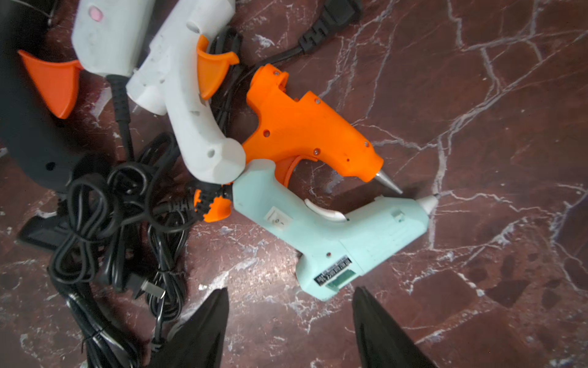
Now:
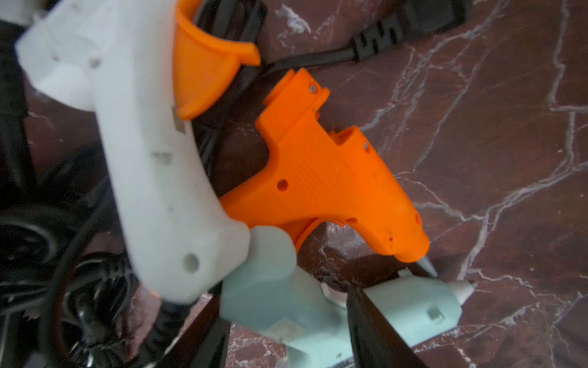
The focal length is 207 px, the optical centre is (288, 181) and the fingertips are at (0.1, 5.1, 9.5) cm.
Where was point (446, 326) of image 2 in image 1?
[416, 228]
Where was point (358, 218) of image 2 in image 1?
[320, 148]
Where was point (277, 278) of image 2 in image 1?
[263, 176]
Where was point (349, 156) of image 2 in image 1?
[305, 107]
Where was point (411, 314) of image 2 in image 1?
[378, 219]
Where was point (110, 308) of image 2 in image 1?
[175, 242]
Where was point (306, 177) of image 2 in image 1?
[279, 125]
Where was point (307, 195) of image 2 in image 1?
[282, 137]
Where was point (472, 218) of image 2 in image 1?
[427, 146]
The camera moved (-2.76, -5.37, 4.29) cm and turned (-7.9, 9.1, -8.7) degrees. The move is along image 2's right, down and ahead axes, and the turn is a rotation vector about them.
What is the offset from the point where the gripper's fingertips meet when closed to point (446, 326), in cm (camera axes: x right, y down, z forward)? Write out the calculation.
Same point in image 1: (416, 228)
Lens distortion: small
Corrected for the turn = (416, 228) rotated by (7.9, -9.1, 8.7) degrees = (366, 211)
Disparity in y = 211 - 326 = -115 px
Pixels from centre = 211 - 181 = 30 px
Depth = (focal length × move down - pixels from centre × move ahead) / disparity = (207 × (-5.37) - 30 × 4.29) / (-115) = (-1111.59 - 128.7) / (-115) = -1240.29 / (-115) = 10.8 cm
Right of the camera ≈ 8.3 cm
Down from the camera ≈ 7.1 cm
From the fingertips = (right, down, depth) - fingertips = (8.3, 7.1, 10.8) - (0.1, 5.1, 9.5) = (8.2, 2.0, 1.3) cm
Is that point where the fingertips would close? no
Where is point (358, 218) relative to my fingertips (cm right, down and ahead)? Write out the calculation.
Same point in image 1: (320, 148)
Lens distortion: small
Corrected for the turn = (320, 148) rotated by (7.9, -9.1, 8.7) degrees = (294, 121)
Disparity in y = 121 - 218 = -97 px
Pixels from centre = 121 - 181 = -60 px
Depth = (focal length × move down - pixels from centre × move ahead) / disparity = (207 × (-5.37) - (-60) × 4.29) / (-97) = (-1111.59 - (-257.4)) / (-97) = -854.19 / (-97) = 8.8 cm
Right of the camera = (x - centre x) × depth / focal length = (358 - 288) × 8.8 / 207 = 3.0 cm
Down from the camera = (y - centre y) × depth / focal length = (218 - 181) × 8.8 / 207 = 1.6 cm
From the fingertips = (right, down, depth) - fingertips = (3.0, 1.6, 8.8) - (0.1, 5.1, 9.5) = (2.9, -3.5, -0.7) cm
Is that point where the fingertips would close? no
